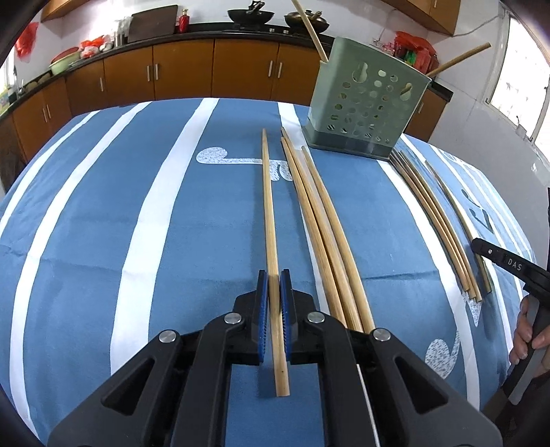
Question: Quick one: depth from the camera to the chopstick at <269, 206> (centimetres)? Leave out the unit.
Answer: 16.7

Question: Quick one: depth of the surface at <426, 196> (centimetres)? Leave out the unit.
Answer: 22.8

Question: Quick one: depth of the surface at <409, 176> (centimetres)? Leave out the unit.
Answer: 25.7

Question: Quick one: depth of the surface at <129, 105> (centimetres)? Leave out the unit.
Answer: 28.3

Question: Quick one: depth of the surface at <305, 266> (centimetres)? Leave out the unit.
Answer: 14.3

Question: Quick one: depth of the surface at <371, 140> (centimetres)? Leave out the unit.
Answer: 24.6

